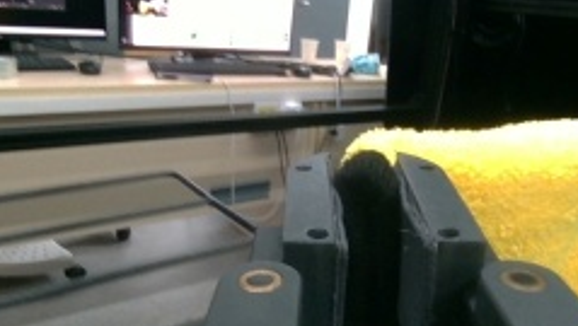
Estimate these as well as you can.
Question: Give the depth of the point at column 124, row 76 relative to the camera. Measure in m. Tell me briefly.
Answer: The camera is 1.5 m from the point at column 124, row 76.

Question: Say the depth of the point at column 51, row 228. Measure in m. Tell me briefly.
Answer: Approximately 1.4 m.

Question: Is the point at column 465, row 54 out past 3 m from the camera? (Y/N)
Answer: N

